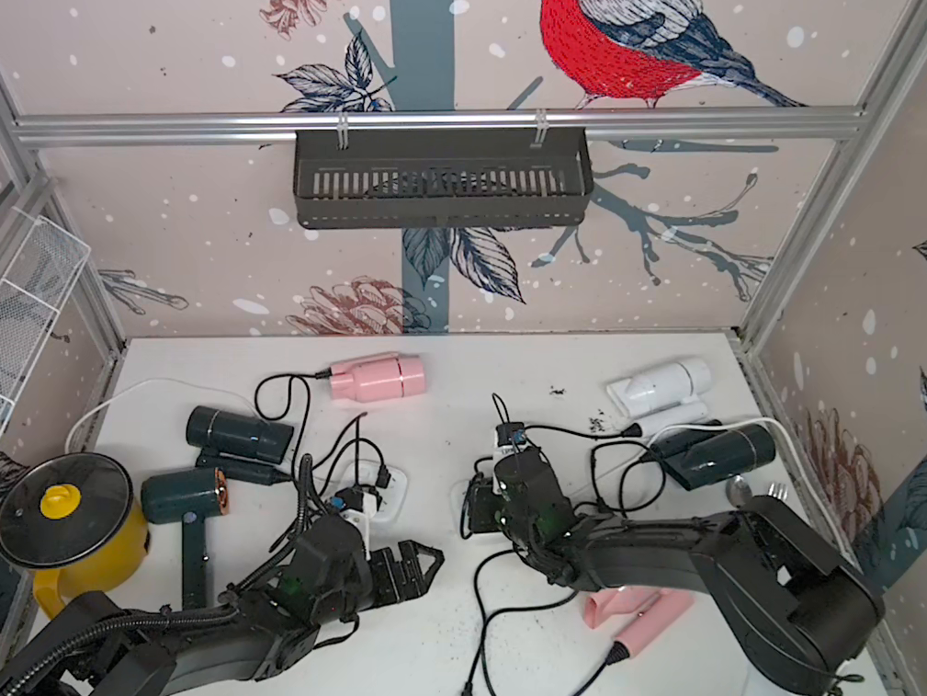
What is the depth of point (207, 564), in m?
0.933
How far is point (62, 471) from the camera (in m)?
0.971
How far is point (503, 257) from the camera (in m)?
1.159
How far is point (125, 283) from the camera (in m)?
1.182
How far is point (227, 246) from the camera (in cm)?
112.3
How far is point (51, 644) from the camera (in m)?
0.439
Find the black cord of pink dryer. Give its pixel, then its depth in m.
(321, 375), 1.144 m
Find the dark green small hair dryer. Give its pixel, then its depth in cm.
(248, 450), 103.6 cm
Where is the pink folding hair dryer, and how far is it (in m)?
(379, 376), 1.098 m
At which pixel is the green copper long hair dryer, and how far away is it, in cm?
(189, 496), 94.4 cm
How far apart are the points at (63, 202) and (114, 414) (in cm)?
34.8
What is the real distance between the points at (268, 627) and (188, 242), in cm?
70.9
